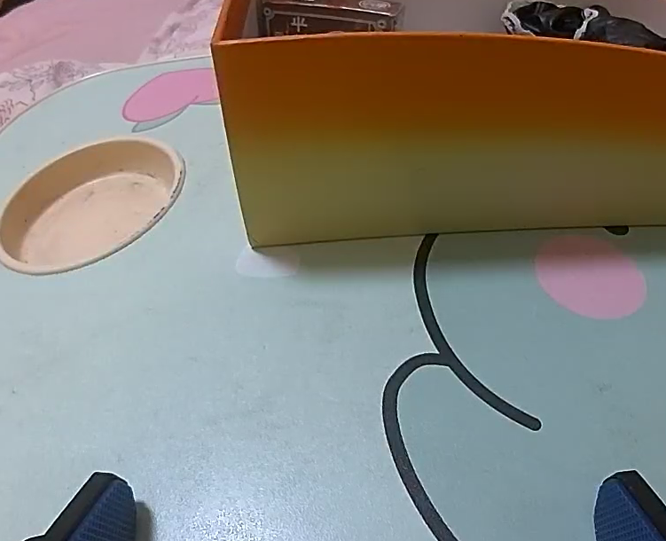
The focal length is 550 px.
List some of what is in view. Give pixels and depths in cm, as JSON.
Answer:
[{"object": "table", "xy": [208, 393], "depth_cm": 13.0}, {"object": "dark red packet", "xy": [333, 13], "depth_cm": 19.3}, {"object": "box", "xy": [536, 145], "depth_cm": 13.8}]

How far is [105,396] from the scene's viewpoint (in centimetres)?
13.0

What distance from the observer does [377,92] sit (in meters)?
0.12

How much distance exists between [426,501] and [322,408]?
3.3cm

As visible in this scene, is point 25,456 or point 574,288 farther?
point 574,288

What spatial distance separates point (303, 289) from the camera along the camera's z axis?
0.15 meters

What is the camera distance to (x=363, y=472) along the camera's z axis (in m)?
0.11

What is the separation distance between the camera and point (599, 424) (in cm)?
11.7

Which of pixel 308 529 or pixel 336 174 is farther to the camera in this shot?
pixel 336 174

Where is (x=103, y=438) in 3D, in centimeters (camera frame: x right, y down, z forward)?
(-5.7, 4.0, 12.1)

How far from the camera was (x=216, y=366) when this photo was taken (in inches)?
5.33

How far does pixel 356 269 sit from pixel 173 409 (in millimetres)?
64

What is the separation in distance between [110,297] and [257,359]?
0.05 metres

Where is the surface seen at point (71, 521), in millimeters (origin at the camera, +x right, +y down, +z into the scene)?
(-49, 44, 84)

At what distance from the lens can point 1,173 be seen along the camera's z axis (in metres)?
0.21

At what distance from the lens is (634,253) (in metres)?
0.16

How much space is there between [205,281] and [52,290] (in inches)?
2.06

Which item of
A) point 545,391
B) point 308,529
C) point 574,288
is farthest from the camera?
point 574,288
